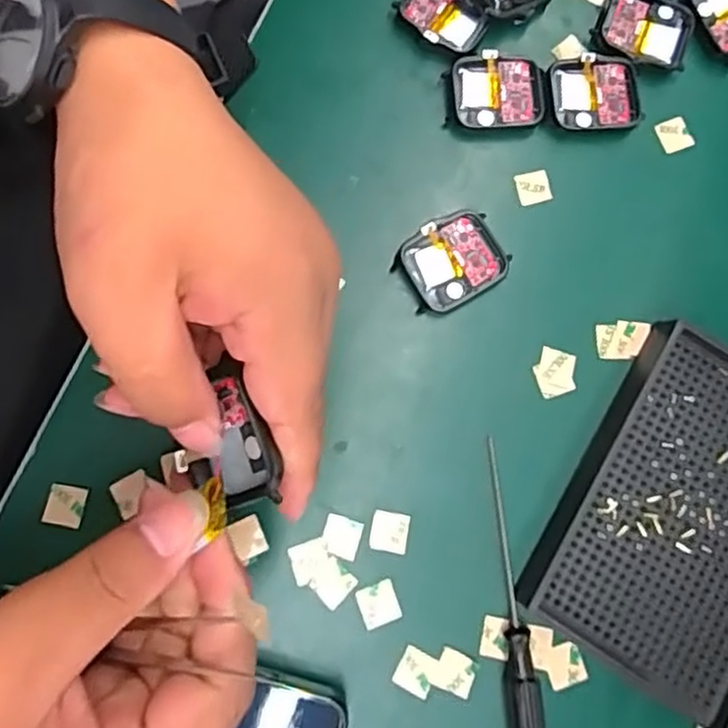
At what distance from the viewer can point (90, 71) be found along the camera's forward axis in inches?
7.93

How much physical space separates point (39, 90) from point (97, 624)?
0.152 meters

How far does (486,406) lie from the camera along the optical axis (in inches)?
12.88

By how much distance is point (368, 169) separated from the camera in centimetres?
33.0

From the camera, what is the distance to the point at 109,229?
0.643ft

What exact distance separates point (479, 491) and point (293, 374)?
13.8cm

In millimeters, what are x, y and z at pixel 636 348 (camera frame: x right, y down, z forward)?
(125, -11, 332)

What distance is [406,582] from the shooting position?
1.057ft

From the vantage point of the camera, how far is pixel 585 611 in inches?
12.36

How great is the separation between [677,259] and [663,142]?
5.8 centimetres

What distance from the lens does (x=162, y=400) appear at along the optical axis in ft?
0.706

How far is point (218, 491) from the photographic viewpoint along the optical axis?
23.4 centimetres

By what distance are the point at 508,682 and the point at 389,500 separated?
0.084 m

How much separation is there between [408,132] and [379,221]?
4.7 cm

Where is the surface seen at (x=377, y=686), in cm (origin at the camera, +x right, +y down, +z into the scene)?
(0.6, 12.5, 32.2)

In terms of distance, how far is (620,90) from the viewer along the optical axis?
1.071 ft

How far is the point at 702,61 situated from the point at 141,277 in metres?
0.299

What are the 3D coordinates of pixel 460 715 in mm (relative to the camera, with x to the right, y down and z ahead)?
(39, 136, 322)
